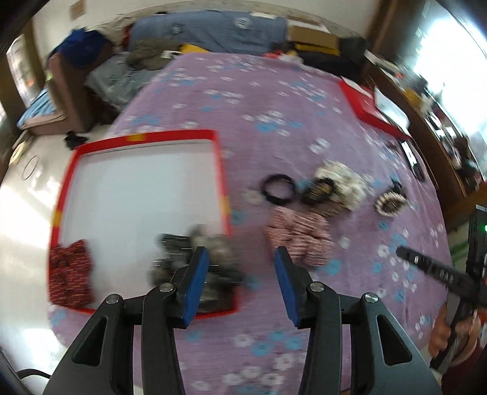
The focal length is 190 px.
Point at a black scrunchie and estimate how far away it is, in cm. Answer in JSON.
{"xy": [276, 200], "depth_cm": 26.5}
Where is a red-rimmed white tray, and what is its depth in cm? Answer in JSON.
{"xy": [129, 190], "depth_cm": 23.9}
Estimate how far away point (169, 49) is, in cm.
107.4
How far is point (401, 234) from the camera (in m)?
0.275
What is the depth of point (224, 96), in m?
0.383
